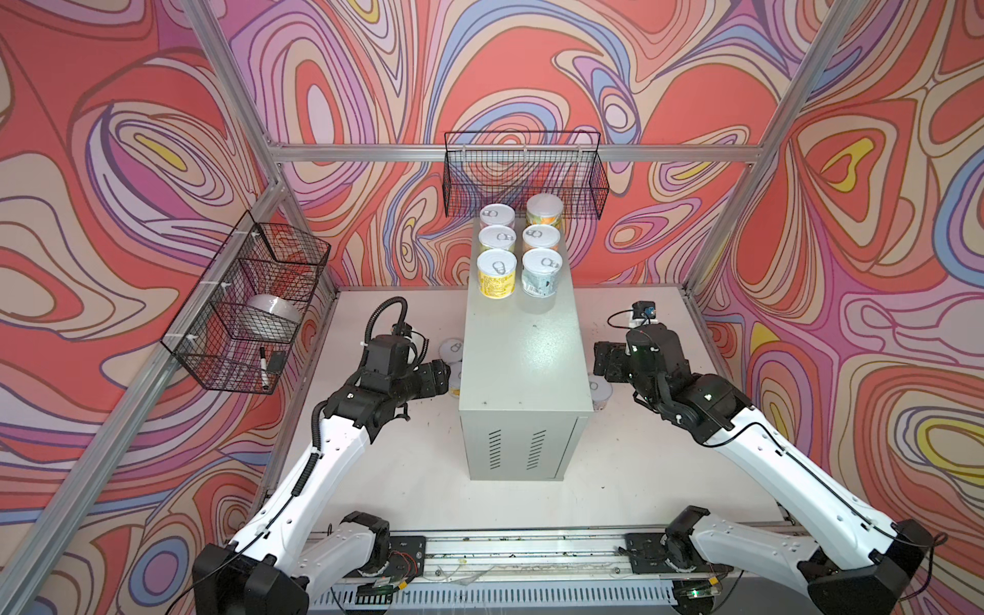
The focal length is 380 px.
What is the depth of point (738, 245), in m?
1.054
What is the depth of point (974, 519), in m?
0.529
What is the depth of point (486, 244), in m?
0.743
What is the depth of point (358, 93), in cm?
83.7
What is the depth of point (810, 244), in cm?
80.4
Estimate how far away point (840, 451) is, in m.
0.733
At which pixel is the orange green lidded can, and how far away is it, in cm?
(547, 208), 78.3 cm
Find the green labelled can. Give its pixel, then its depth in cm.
(494, 237), 76.0 cm
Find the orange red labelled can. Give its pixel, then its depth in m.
(536, 236), 0.761 m
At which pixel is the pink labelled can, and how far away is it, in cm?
(494, 213), 80.7 cm
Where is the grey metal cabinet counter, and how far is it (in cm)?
(525, 398), 58.9 cm
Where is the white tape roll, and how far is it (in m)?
(275, 313), 0.730 m
